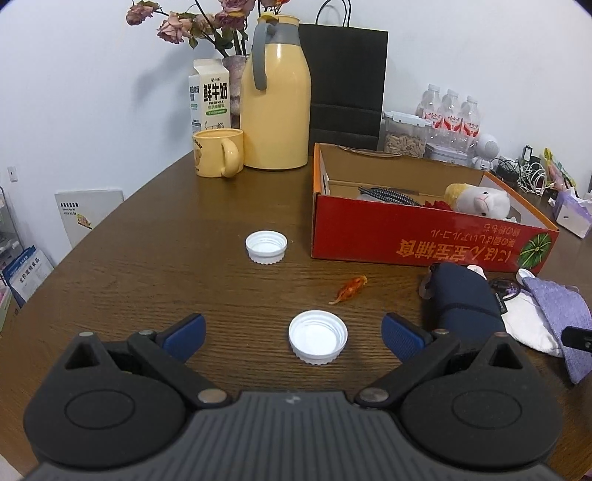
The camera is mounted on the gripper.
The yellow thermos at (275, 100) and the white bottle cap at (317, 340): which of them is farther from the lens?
The yellow thermos.
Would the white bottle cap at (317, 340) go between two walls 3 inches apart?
Yes.
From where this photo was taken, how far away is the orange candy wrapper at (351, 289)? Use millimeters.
234 millimeters.
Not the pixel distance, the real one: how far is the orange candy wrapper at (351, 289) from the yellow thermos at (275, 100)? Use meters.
0.378 meters.
